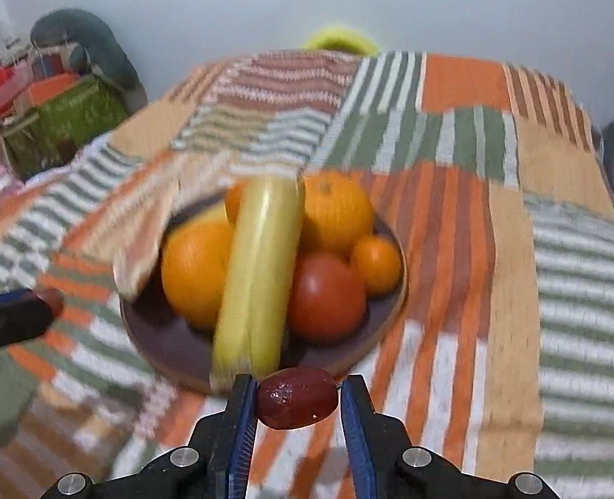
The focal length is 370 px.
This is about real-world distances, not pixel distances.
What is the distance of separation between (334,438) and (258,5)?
1.389 meters

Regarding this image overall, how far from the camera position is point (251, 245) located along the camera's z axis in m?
0.181

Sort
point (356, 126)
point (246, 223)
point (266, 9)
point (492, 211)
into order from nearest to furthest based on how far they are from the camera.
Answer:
point (246, 223) < point (492, 211) < point (356, 126) < point (266, 9)

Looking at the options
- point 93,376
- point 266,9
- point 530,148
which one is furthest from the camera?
point 266,9

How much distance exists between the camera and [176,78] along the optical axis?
141.1 centimetres

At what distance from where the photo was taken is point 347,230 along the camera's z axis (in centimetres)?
22.9

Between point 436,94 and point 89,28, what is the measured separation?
4.816 feet

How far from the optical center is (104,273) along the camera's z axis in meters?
0.274

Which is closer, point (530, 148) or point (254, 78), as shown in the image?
point (530, 148)

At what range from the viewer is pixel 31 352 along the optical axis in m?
0.227

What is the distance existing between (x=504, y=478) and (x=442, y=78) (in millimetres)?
470

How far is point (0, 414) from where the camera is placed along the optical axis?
0.184m

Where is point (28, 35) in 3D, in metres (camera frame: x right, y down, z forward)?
(-1.363, -1.141, 1.256)

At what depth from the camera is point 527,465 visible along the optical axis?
0.458 feet

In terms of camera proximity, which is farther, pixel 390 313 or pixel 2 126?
pixel 2 126

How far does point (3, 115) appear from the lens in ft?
3.787

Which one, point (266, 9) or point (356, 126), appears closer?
point (356, 126)

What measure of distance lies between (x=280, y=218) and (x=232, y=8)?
133.7 cm

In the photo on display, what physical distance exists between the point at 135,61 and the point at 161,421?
1.659 metres

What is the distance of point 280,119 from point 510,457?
430 millimetres

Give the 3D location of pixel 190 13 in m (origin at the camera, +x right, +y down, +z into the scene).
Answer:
(-0.433, -0.934, 1.194)

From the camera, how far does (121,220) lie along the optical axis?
331mm

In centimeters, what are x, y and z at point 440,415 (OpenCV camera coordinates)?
(7.0, 8.4, 17.1)
